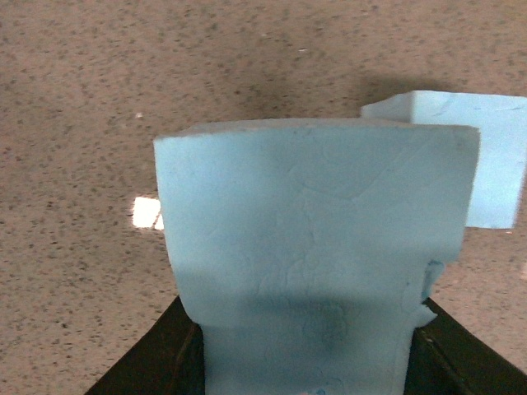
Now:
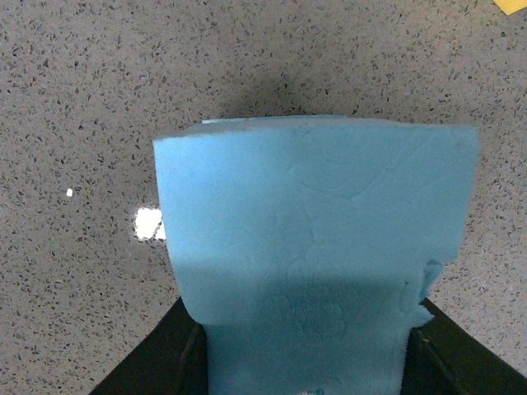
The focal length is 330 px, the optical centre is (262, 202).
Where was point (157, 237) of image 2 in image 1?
hidden
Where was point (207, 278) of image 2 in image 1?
moved
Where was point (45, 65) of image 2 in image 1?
[214, 30]
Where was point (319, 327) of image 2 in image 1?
moved
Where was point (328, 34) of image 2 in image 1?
[475, 28]
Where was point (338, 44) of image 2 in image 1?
[482, 38]
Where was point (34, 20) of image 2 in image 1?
out of view
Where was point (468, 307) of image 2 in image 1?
out of view
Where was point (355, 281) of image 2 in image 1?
moved
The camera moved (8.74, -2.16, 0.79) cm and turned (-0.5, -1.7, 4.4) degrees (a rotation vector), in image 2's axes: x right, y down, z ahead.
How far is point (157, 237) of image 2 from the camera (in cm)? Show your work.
Match in image 1: hidden, so can't triangulate
Estimated depth ≈ 19.5 cm
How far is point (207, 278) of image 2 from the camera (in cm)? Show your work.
Match in image 1: it moved, so can't triangulate
Estimated depth ≈ 6.7 cm
